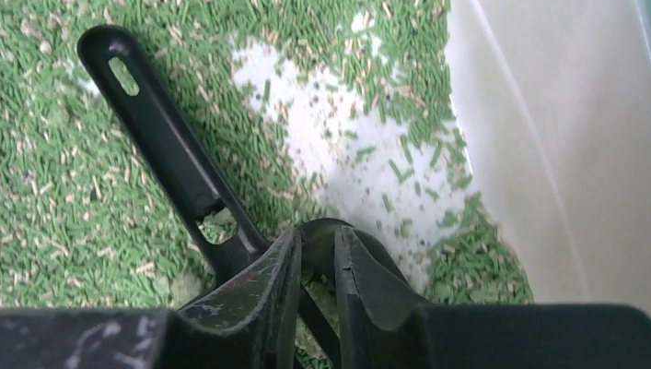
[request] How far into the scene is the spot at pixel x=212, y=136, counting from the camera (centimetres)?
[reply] Roughly 17.8 cm.
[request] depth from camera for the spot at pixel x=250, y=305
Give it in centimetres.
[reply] 7.9 cm, roughly.
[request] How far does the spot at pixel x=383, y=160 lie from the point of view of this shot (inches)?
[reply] Approximately 7.1 in.
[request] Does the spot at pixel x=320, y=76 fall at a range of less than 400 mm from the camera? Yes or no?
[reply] yes
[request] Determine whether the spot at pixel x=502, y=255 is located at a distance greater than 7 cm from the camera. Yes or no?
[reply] yes
